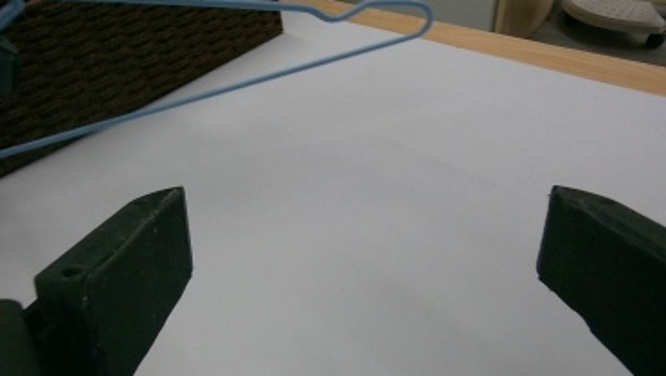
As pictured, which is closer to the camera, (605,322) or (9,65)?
(605,322)

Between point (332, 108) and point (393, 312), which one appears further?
point (332, 108)

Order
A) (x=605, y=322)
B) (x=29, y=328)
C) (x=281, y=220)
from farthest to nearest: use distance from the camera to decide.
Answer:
1. (x=281, y=220)
2. (x=605, y=322)
3. (x=29, y=328)

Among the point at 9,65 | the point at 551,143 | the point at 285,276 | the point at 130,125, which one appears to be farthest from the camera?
the point at 130,125

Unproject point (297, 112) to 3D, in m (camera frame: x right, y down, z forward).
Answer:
(-0.033, -0.072, 0.372)

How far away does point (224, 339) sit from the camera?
0.219 meters

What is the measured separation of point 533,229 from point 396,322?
10.9cm

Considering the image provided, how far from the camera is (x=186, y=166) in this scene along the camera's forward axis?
33.3cm

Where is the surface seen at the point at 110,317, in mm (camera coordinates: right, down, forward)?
(-37, 22, 65)

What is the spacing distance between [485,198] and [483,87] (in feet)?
0.481

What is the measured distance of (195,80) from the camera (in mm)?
442

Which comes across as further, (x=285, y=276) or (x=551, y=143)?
(x=551, y=143)

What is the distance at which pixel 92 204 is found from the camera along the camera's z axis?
31.1 centimetres

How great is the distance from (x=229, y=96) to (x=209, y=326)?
25.7 cm

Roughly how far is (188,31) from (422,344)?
0.380 metres

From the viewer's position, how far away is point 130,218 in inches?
3.01

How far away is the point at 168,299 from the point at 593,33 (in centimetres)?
198.6

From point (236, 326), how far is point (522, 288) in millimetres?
162

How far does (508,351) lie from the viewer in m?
0.197

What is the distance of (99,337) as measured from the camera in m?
0.062

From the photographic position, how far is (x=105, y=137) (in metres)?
0.379

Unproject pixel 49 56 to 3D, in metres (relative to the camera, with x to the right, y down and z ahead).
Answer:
(-0.247, -0.115, 0.333)

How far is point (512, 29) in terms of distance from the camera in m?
1.466
